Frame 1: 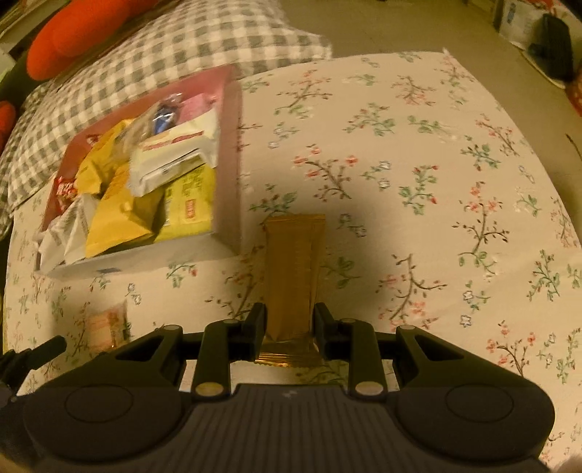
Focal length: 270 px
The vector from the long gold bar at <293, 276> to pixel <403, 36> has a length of 116.4 centimetres.
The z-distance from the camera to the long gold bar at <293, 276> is 14.9 centimetres.
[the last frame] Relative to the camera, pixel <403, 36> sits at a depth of 77.1 centimetres.
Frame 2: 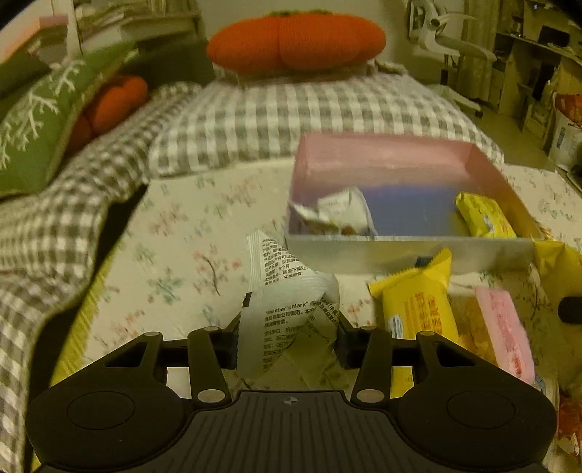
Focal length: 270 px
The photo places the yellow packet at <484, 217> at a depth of 22.3 centimetres.
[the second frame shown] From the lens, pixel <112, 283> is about 24.3 centimetres away.
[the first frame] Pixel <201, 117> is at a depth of 20.9 centimetres.
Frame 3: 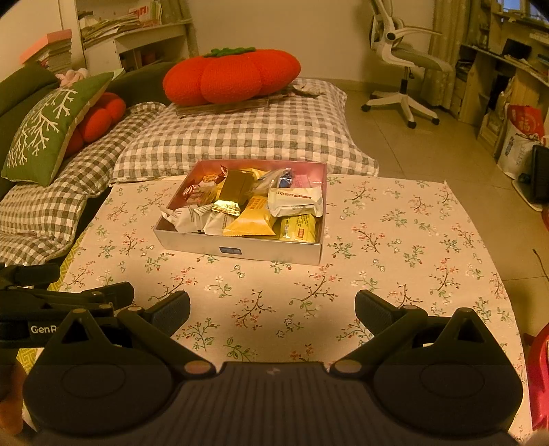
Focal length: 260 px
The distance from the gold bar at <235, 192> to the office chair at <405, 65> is 147.9 centimetres.
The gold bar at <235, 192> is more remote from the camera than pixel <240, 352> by 10.0 centimetres.
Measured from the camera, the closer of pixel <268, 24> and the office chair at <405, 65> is the office chair at <405, 65>.
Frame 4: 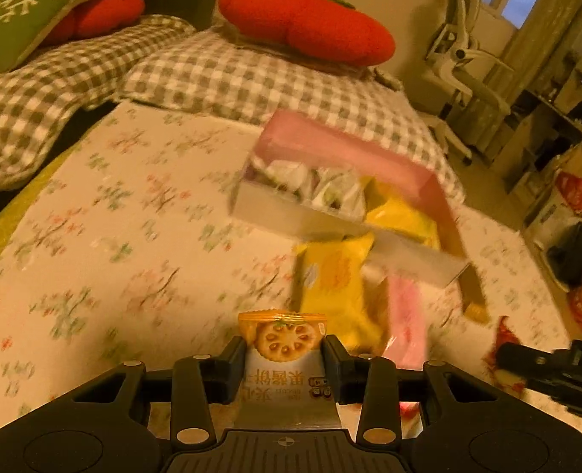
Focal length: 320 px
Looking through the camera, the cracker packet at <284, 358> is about 12.2 centimetres away.
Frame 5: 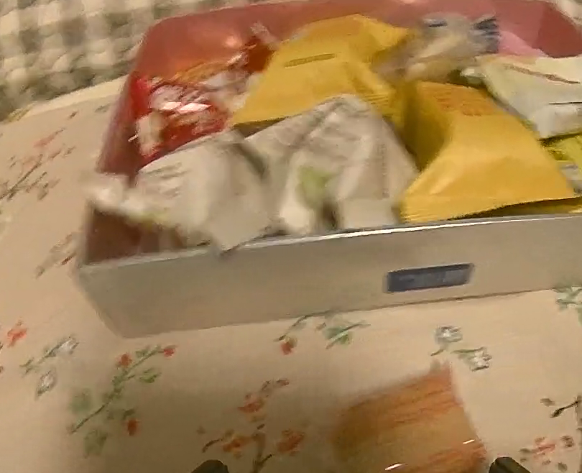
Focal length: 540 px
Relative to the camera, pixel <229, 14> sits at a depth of 30.3 centimetres.
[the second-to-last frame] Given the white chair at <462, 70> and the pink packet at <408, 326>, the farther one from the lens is the white chair.
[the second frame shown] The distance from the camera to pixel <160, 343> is 8.3 centimetres.
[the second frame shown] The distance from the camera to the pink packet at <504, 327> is 13.7 centimetres.
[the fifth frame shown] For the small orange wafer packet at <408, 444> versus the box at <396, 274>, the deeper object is the box.
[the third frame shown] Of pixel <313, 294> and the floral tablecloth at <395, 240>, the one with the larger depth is the floral tablecloth at <395, 240>.
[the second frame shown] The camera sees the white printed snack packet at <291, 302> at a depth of 12.0 centimetres.
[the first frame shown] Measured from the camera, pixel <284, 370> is 17.2 centimetres away.
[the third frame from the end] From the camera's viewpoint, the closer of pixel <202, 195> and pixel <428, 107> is pixel <202, 195>.
